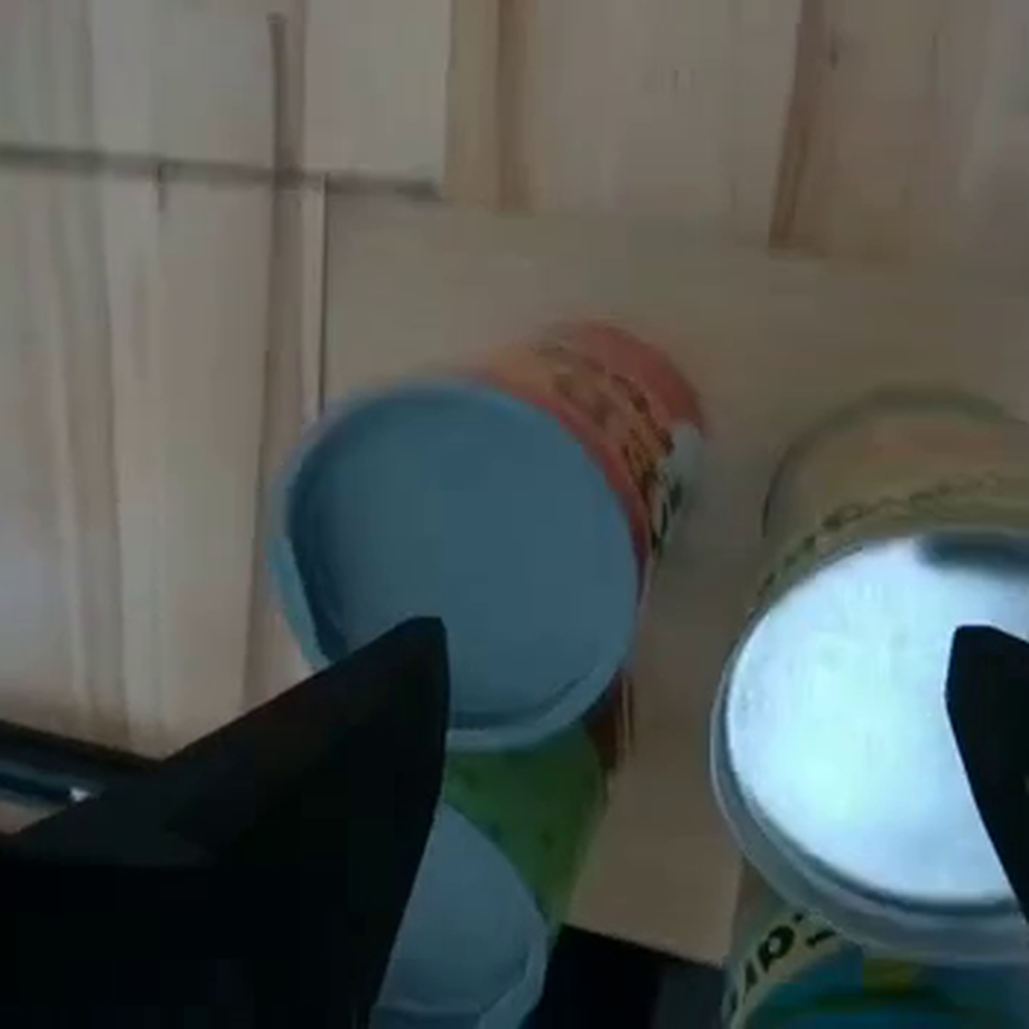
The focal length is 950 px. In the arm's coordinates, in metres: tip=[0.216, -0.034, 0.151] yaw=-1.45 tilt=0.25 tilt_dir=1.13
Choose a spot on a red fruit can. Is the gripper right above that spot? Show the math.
Red fruit can: pixel (469, 565)
Going straight down, the gripper lands at: (748, 606)
Gap right in the image: about -0.048 m
Gap up in the image: about -0.001 m
Image right, in the arm's axes = (cos(yaw), sin(yaw)) = (cos(-1.45), sin(-1.45)) = (0.121, -0.993)
Image up, in the arm's axes = (-sin(yaw), cos(yaw)) = (0.993, 0.121)
Move = gap right * image right + gap up * image up = -0.048 * (0.121, -0.993) + (-0.001) * (0.993, 0.121) = (-0.007, 0.048) m
New position = tip + move = (0.216, -0.034) + (-0.007, 0.048) = (0.209, 0.014) m
Distance to move = sqrt((-0.007)^2 + 0.048^2) = 0.049 m
Lined up (within 0.02 m)? 0.049 >= 0.02, so no
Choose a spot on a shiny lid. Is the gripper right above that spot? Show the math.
Shiny lid: pixel (852, 714)
Going straight down, the gripper lands at: (748, 606)
Gap right in the image: about 0.015 m
Gap up in the image: about -0.016 m
Image right, in the arm's axes = (cos(yaw), sin(yaw)) = (cos(-1.45), sin(-1.45)) = (0.121, -0.993)
Image up, in the arm's axes = (-sin(yaw), cos(yaw)) = (0.993, 0.121)
Move = gap right * image right + gap up * image up = 0.015 * (0.121, -0.993) + (-0.016) * (0.993, 0.121) = (-0.014, -0.017) m
New position = tip + move = (0.216, -0.034) + (-0.014, -0.017) = (0.202, -0.051) m
Distance to move = sqrt((-0.014)^2 + (-0.017)^2) = 0.022 m
Lined up (within 0.02 m)? 0.022 >= 0.02, so no
